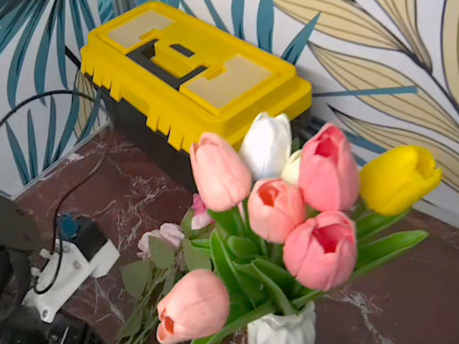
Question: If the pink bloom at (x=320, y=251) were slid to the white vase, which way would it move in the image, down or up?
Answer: Down.

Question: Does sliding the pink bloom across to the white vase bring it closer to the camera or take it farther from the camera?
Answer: Farther.

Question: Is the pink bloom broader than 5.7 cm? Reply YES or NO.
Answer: NO.

